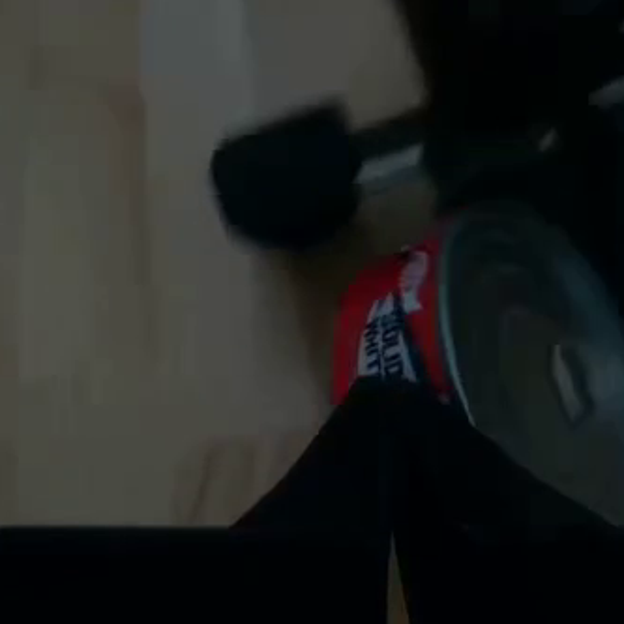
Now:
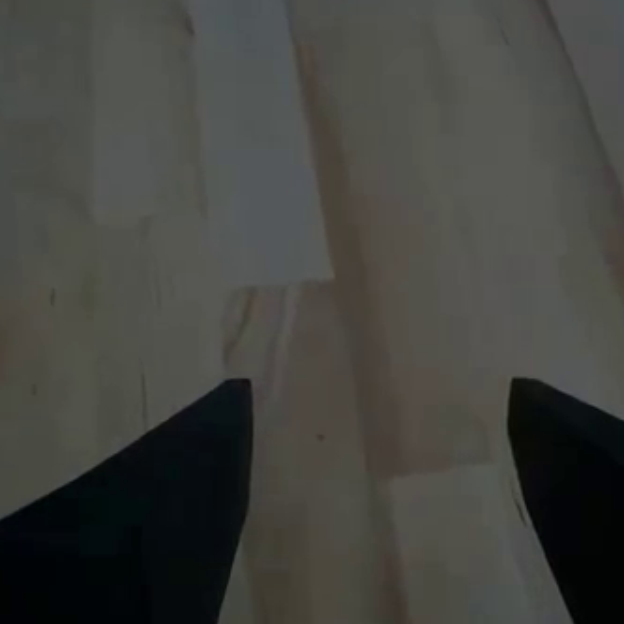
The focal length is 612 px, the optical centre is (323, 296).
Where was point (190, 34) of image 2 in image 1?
[120, 117]
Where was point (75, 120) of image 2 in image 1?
out of view
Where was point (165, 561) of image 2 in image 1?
on the gripper
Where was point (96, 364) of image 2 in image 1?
out of view
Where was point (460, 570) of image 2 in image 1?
out of view
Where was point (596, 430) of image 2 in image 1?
on the gripper
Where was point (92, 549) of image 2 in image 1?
on the gripper
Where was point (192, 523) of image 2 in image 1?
on the gripper
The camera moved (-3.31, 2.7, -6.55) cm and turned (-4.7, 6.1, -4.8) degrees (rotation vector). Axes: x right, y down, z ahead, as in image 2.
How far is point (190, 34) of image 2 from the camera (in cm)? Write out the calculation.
Same point in image 1: (120, 117)
Lens distortion: small
Corrected for the turn = (120, 117) rotated by (4.7, -6.1, 4.8) degrees = (57, 31)
Disparity in x = 57 − 190 = -133 px
Pixels from centre = 57 − 323 = -266 px
Depth = (focal length × move right − pixels from centre × move ahead) ÷ disparity = (612 × (-3.31) − (-266) × (-6.55)) ÷ (-133) = (-2025.72 − 1742.3) ÷ (-133) = -3768.02 ÷ (-133) = 28.3 cm
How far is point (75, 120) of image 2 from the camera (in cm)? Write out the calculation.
Same point in image 1: out of view, so can't triangulate
Depth by eye ≈ 25.8 cm
